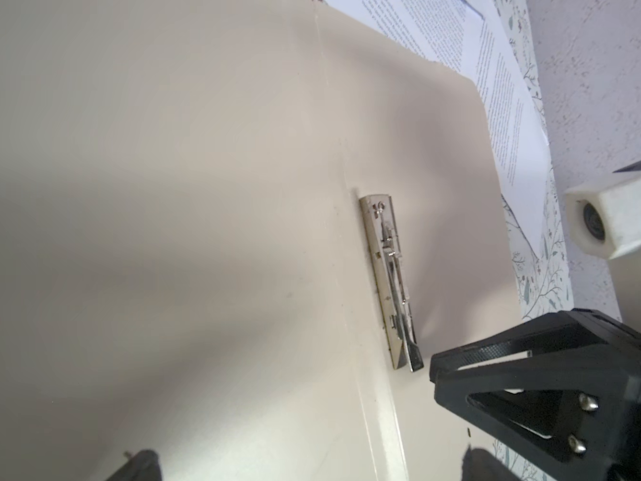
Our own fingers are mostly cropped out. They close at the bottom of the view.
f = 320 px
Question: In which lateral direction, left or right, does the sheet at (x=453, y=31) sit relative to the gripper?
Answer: Right, no doubt.

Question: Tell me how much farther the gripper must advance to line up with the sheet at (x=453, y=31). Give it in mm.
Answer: The sheet at (x=453, y=31): 321 millimeters.

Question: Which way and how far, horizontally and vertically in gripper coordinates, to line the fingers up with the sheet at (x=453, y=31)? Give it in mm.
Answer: It's 140 millimeters to the right and 155 millimeters up in the gripper's frame.

